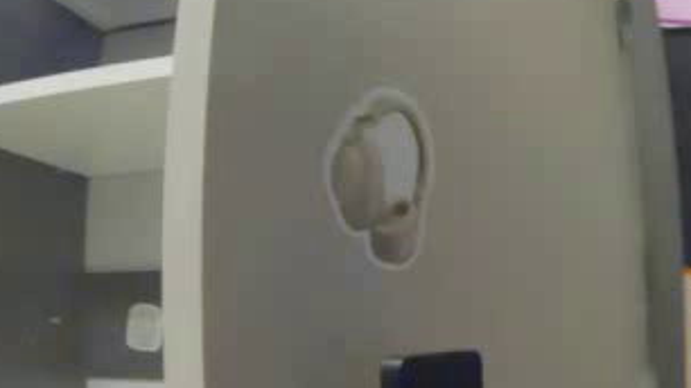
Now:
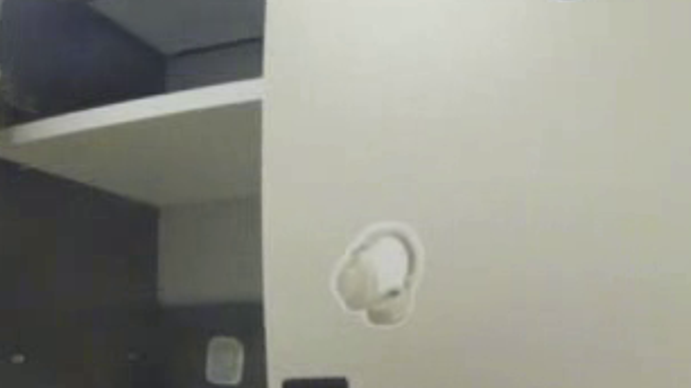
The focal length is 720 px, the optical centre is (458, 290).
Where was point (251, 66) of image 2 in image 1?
[165, 44]
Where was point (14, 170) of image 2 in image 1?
out of view
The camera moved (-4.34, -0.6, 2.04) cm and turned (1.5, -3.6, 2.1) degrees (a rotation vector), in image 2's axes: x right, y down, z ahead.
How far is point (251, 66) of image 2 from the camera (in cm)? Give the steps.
Match in image 1: (165, 44)
Lens distortion: too large to triangulate
Estimated depth ≈ 65.6 cm
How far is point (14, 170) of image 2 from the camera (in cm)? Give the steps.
Match in image 1: out of view, so can't triangulate
Estimated depth ≈ 46.1 cm
